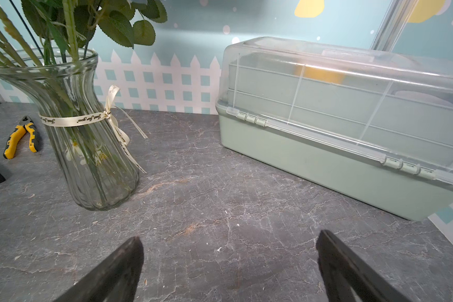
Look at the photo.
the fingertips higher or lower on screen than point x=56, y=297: higher
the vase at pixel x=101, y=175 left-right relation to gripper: left
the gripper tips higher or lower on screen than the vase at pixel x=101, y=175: lower
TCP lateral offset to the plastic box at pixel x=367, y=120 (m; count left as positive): -0.21
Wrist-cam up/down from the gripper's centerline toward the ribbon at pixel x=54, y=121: up
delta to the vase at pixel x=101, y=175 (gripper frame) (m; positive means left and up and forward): 0.19, -0.06, 0.16
